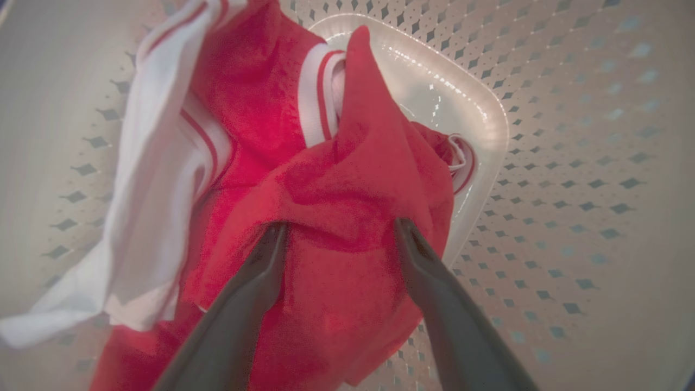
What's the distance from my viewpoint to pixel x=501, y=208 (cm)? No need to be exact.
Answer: 15 centimeters
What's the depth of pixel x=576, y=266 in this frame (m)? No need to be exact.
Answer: 0.11 meters
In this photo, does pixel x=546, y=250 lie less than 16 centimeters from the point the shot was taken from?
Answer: yes
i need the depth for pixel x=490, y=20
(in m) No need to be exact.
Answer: 0.13 meters
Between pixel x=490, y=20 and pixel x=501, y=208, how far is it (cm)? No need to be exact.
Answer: 10 centimeters
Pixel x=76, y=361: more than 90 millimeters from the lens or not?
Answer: yes
